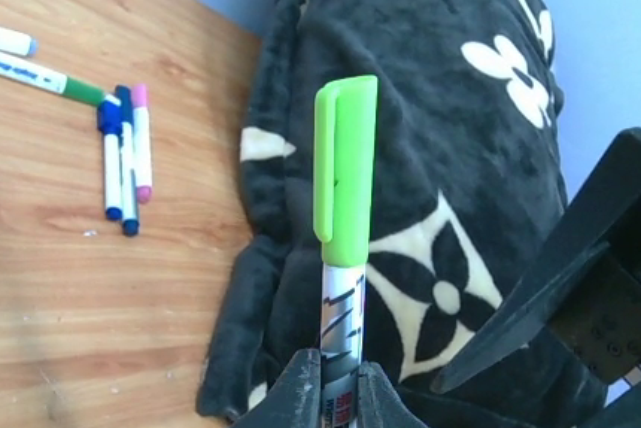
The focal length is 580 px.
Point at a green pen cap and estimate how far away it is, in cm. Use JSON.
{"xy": [345, 105], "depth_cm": 11.8}
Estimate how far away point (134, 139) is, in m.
0.417
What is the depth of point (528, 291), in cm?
22.4
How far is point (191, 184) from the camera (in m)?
0.462
